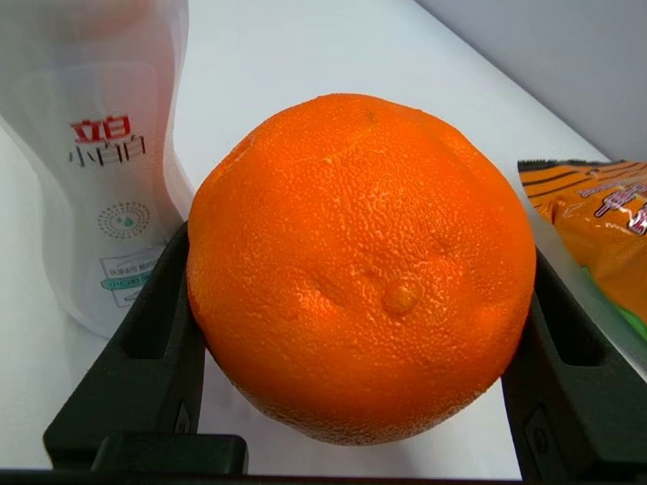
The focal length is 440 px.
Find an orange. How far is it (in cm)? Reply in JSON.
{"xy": [361, 261], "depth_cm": 7.4}
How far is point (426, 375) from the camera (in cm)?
7.4
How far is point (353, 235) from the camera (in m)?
0.07
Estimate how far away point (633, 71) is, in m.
0.26
